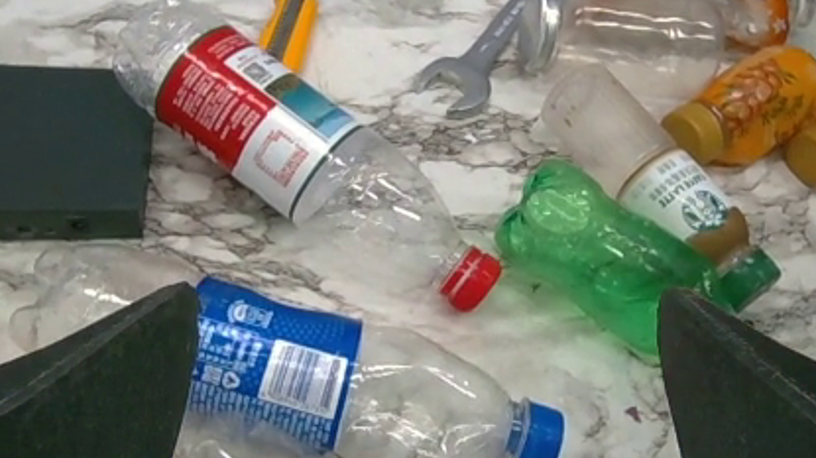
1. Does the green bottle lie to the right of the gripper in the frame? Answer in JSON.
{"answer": true}
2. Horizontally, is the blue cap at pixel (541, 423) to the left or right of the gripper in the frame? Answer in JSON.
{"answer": "right"}
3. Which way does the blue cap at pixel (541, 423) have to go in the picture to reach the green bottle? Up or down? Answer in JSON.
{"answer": "up"}
